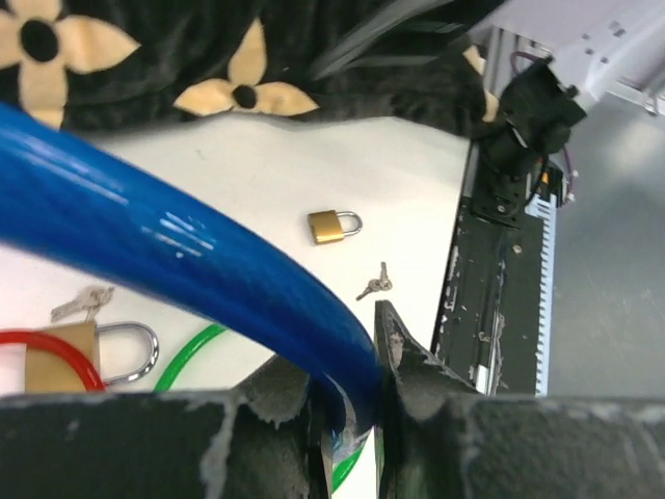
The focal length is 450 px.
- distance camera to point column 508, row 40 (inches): 29.5
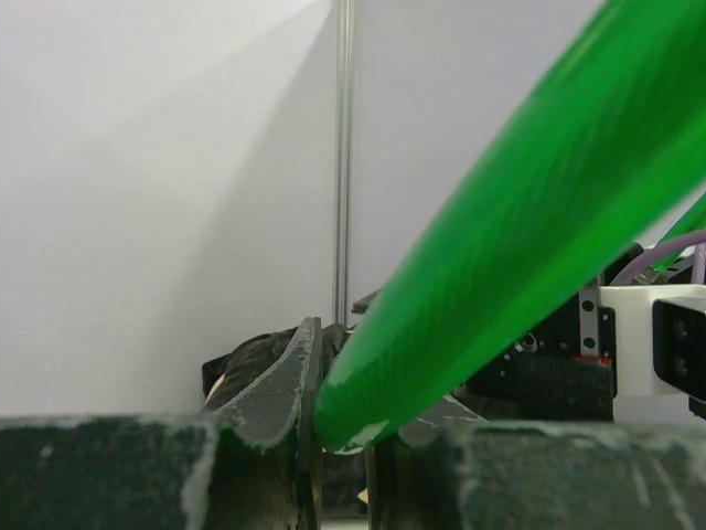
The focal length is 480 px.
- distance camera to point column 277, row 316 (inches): 39.9
